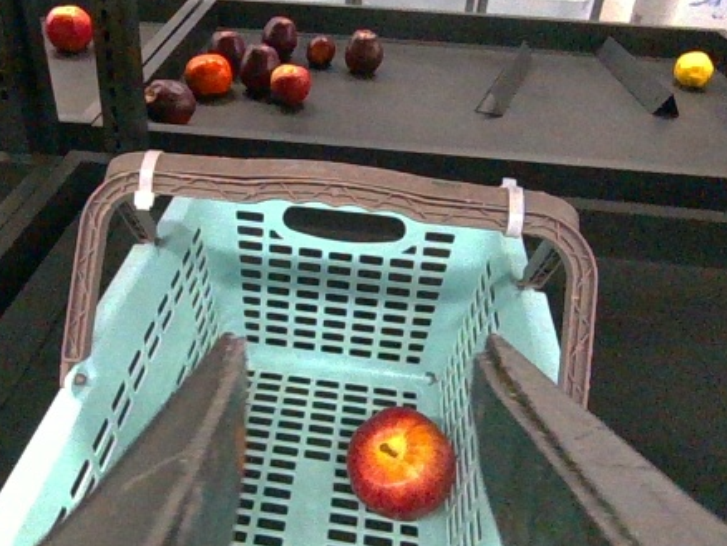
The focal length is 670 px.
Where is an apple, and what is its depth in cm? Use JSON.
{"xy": [400, 463], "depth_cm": 48.7}
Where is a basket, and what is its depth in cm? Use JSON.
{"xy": [314, 289], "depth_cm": 58.7}
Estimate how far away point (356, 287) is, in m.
0.578
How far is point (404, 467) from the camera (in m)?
0.485
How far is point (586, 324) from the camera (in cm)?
34.2
